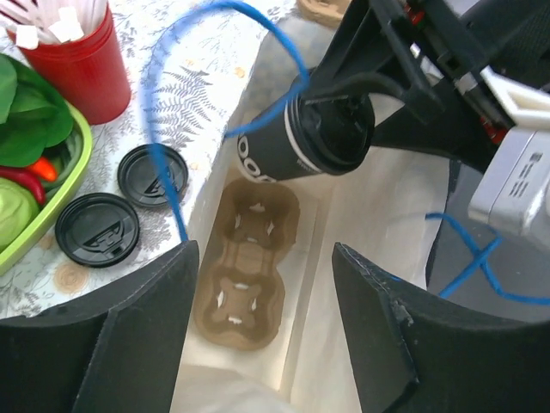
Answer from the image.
How far away from the viewer does the red straw holder at (x=82, y=64) sit?
[a] 0.36 meters [b] 1.13 meters [c] 0.64 meters [d] 2.00 meters
a
Range to the brown cardboard cup carrier at (x=245, y=268)?
[a] 0.44 meters [b] 0.24 meters
a
From where the camera sits, does the spot at pixel (x=160, y=59) lie nearer than the spot at pixel (x=506, y=221)?
[a] Yes [b] No
b
What's the range from the camera to the spot at pixel (x=56, y=162)?
[a] 0.60 meters [b] 0.39 meters
b
